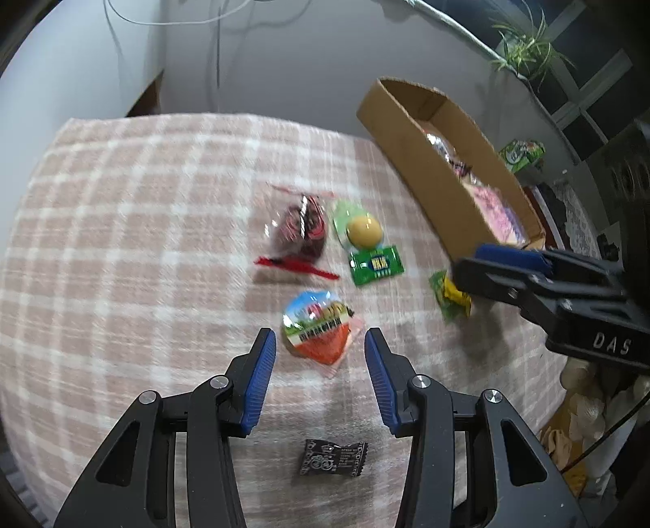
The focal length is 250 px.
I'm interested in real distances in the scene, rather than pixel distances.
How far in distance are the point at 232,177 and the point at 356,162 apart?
0.405 ft

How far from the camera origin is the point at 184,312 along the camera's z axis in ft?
0.459

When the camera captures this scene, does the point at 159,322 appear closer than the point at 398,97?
Yes

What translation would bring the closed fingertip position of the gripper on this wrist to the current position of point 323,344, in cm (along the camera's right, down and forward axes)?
(0.2, 1.1, 1.9)

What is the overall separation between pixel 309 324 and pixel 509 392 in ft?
0.853

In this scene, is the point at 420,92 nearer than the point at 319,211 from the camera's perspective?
No

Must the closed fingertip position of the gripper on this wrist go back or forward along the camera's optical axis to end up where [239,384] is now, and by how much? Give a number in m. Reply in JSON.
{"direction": "back", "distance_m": 0.054}

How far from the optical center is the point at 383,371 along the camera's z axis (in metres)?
0.087

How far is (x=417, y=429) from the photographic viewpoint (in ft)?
0.200

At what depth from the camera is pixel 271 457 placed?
123mm

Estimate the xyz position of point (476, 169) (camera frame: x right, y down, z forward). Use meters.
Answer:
(0.231, -0.148, 0.298)

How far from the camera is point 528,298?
0.251ft

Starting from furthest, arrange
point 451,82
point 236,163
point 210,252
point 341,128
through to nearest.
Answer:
point 341,128 > point 451,82 > point 236,163 > point 210,252

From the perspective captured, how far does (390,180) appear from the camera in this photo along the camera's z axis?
0.792 ft

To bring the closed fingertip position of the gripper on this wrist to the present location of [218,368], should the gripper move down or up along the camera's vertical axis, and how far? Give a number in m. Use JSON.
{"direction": "down", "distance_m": 0.025}

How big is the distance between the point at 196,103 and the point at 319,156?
1.826 feet

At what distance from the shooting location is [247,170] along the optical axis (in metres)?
0.189

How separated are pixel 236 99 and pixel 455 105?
53.0cm

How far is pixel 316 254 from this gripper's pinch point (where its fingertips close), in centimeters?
5.2

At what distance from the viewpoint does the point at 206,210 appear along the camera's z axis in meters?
0.166

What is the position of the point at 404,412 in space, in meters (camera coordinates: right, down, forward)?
(0.027, 0.046, 0.068)

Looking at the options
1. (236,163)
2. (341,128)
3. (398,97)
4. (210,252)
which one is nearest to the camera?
(210,252)

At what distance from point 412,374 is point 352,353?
0.088m

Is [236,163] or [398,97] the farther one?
[398,97]

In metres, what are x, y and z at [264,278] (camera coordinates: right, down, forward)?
(-0.038, 0.006, 0.166)

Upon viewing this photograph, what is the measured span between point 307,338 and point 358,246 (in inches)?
3.30

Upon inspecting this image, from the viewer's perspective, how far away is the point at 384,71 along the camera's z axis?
461 millimetres
